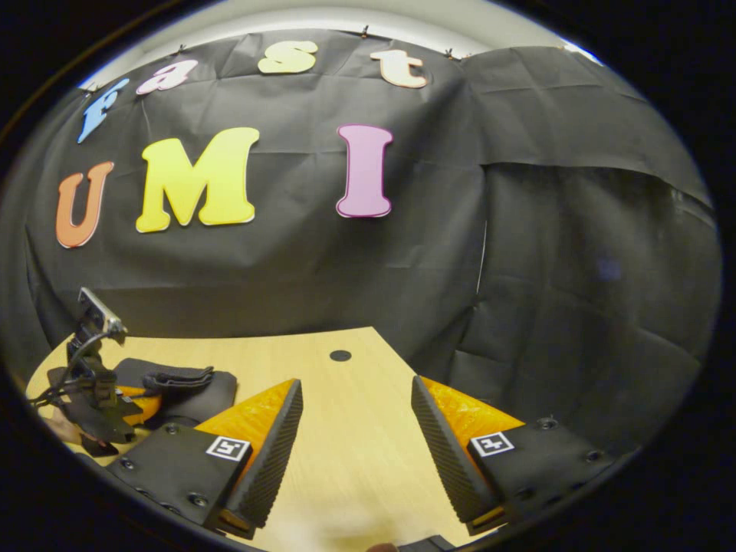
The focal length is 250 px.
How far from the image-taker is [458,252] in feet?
2.981

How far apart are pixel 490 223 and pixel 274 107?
3.004 feet

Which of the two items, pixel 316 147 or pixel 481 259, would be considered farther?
pixel 481 259

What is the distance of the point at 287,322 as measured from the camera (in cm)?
73.6

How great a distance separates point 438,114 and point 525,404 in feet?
4.535

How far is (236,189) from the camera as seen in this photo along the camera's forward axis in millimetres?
597

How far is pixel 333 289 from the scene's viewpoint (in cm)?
76.9

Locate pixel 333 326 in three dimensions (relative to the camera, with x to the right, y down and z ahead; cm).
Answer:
(-11.4, 18.7, 79.5)

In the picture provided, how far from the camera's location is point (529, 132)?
0.664m

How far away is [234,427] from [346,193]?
2.407 feet

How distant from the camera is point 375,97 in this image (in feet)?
2.212

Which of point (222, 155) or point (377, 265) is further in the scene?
point (377, 265)

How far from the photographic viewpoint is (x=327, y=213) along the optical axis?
71.1cm

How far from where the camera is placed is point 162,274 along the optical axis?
1.828 ft

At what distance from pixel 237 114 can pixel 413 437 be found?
3.414 feet

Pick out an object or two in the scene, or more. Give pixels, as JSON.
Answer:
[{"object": "jeans", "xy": [180, 379]}]

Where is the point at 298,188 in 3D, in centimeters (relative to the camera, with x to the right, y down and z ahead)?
(-19.9, -29.2, 66.4)

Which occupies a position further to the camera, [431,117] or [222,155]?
[431,117]
